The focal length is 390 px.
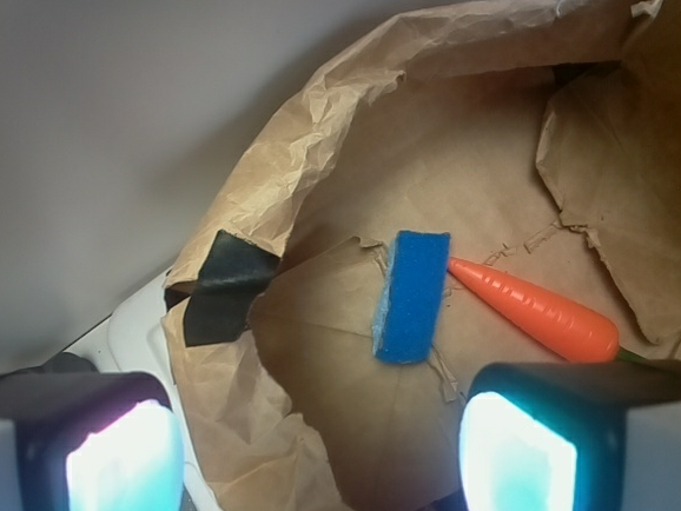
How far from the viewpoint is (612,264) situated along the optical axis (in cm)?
21.2

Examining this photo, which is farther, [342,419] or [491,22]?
[342,419]

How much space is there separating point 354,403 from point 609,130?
21.0 centimetres

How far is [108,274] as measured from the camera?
0.702 feet

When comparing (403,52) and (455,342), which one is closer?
(403,52)

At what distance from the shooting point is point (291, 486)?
0.402 feet

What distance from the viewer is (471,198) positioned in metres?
0.228

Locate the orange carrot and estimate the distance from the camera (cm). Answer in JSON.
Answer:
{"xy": [533, 311], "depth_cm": 20.5}

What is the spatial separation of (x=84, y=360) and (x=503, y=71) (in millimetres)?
317

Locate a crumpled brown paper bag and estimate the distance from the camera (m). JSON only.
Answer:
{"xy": [304, 152], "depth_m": 0.134}

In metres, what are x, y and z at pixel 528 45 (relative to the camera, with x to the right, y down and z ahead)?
(0.082, -0.091, 0.169)

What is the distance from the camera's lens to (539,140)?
22.5 cm

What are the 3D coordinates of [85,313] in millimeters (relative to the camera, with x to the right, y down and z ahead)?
(-162, 37, 230)

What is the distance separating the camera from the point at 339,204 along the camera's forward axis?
22.9cm

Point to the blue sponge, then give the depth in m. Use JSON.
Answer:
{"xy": [411, 294], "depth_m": 0.201}

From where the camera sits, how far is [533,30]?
16.1cm

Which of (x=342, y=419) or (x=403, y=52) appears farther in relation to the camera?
(x=342, y=419)

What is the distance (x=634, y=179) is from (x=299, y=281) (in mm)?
198

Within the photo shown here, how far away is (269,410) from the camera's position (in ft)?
0.423
